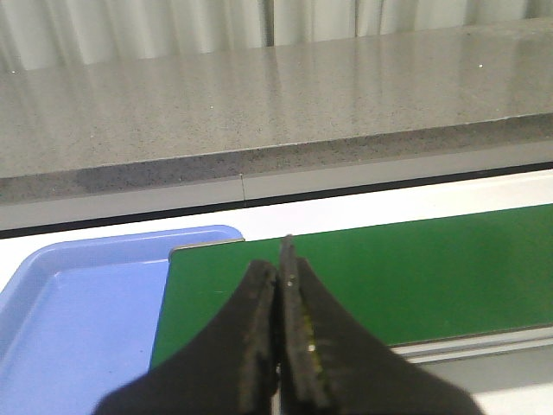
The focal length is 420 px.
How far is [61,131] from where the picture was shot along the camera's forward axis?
0.702m

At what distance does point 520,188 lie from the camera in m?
0.605

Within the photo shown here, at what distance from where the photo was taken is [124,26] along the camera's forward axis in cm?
108.1

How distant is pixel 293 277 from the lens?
0.097 meters

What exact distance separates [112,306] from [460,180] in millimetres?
503

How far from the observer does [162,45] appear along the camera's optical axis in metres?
1.105

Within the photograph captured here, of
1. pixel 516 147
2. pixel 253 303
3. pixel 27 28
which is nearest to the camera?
pixel 253 303

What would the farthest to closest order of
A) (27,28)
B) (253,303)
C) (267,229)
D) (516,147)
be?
(27,28) > (516,147) > (267,229) > (253,303)

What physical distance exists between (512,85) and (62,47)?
3.402 ft

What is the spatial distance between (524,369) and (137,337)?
13.92 inches

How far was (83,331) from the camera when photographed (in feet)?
1.459

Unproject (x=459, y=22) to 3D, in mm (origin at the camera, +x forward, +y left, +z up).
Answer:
(1154, -491, 446)

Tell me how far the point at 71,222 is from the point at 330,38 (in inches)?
32.42

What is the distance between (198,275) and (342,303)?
14.1cm

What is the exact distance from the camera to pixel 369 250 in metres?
0.413

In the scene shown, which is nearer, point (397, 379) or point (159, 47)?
point (397, 379)

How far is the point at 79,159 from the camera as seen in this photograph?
597 mm

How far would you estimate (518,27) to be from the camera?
1072mm

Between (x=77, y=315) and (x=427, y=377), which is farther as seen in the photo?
(x=77, y=315)

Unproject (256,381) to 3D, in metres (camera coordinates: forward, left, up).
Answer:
(0.065, 0.003, -0.030)

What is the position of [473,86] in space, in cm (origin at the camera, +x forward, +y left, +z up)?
(71.3, -32.7, 16.9)

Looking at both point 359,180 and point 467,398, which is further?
point 359,180

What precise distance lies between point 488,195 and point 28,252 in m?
0.635
